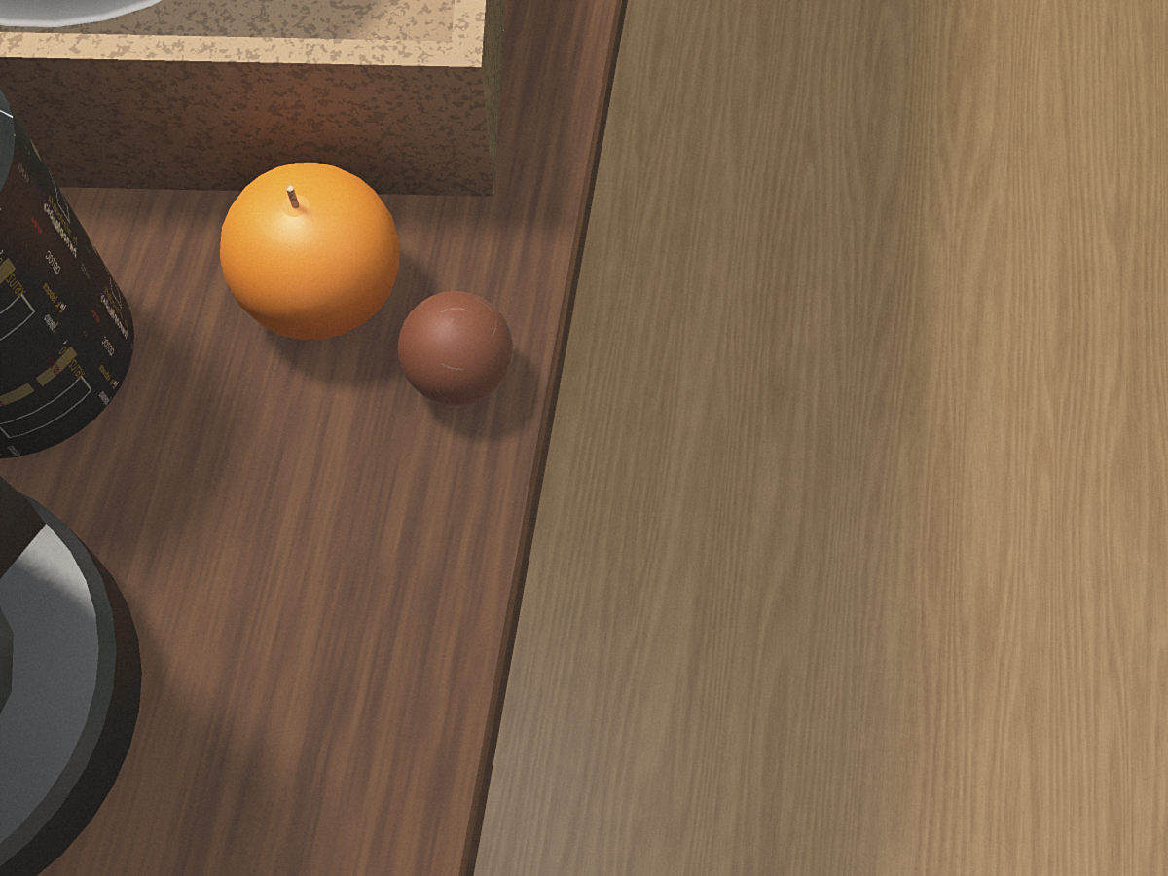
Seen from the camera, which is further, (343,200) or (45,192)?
(343,200)

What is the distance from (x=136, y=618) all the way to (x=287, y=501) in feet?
0.205

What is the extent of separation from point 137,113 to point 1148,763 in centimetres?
88.3

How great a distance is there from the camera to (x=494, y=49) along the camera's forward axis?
20.18 inches

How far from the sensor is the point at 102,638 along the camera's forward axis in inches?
16.39

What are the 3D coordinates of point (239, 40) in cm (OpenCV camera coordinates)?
(-11.6, -13.4, 46.0)

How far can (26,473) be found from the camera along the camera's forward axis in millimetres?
476

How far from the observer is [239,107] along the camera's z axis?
1.569 ft

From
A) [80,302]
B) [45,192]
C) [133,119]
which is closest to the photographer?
[45,192]

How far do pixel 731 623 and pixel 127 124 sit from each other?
704 millimetres

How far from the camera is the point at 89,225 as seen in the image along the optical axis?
0.518 meters

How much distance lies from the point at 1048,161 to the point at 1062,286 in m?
0.135

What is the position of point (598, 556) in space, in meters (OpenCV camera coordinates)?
(0.011, 0.096, 1.103)

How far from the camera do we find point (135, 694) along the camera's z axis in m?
0.435

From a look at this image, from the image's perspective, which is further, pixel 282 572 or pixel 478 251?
pixel 478 251

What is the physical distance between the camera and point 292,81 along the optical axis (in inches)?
18.29

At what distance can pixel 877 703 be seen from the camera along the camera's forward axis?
3.459 ft

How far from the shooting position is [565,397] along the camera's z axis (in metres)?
1.162

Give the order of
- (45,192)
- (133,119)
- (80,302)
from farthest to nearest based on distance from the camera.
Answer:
(133,119), (80,302), (45,192)

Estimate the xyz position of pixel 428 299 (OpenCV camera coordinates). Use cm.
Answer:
(-5.3, -4.7, 46.7)

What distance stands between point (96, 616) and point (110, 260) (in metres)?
0.156

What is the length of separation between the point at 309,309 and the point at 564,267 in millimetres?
102
